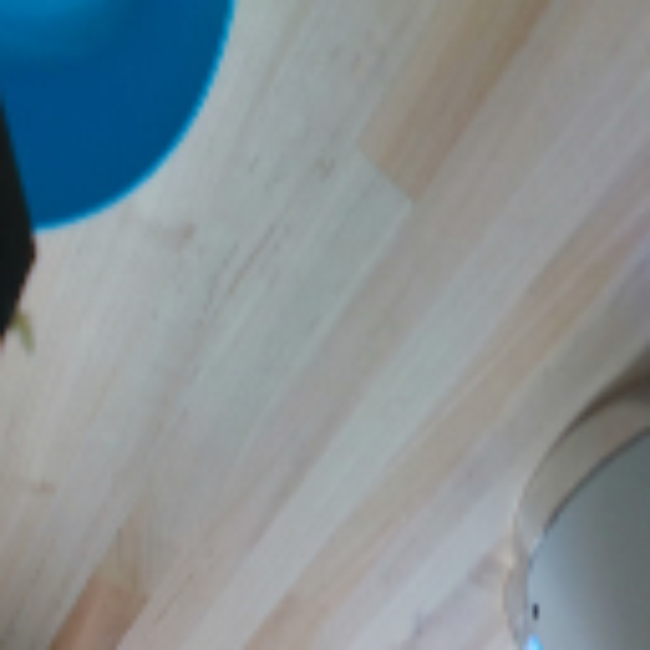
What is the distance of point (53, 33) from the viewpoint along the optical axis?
7.18 inches

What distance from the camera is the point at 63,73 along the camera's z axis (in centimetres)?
18.1
